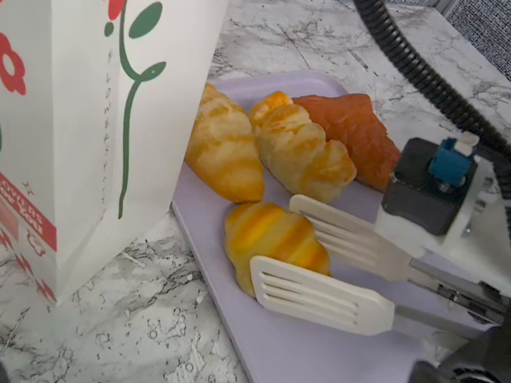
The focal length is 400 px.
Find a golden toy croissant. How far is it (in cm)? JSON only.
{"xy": [268, 231], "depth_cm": 28.2}
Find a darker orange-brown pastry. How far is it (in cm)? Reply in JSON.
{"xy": [344, 116], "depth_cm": 39.9}
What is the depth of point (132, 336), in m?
0.27
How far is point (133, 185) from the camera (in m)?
0.26
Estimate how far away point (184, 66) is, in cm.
21.6
